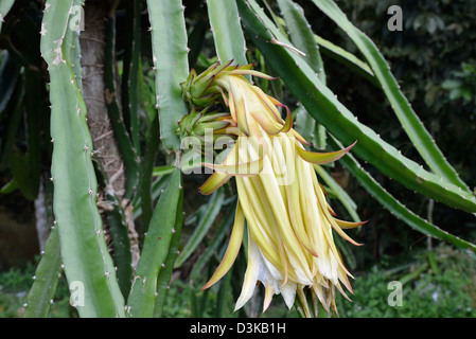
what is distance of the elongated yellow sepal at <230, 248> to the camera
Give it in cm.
Close to 64.5 cm.
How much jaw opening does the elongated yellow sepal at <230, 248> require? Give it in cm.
Somewhere near 1.1 cm.
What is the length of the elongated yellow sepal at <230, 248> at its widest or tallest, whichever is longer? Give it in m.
Looks like 0.080 m.
